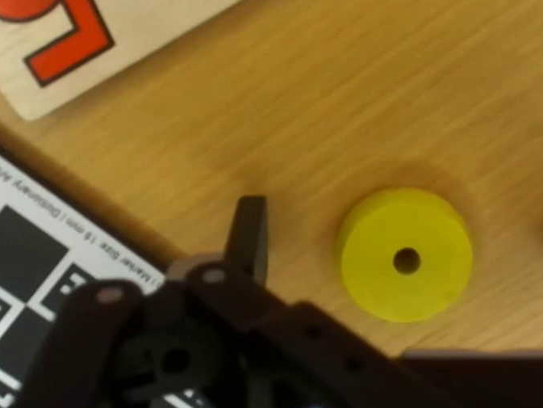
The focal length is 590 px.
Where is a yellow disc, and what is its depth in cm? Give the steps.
Pixel: (403, 245)
Endpoints: (339, 255), (471, 255)
Apparent size = 471 - 339 = 132 px
True size: about 3.5 cm
Distance = focal length * true size / apparent size = 590 * 3.5 / 132 = 15.6 cm
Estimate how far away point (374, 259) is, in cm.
15.7
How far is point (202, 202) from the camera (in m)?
0.160
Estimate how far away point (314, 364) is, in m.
0.085
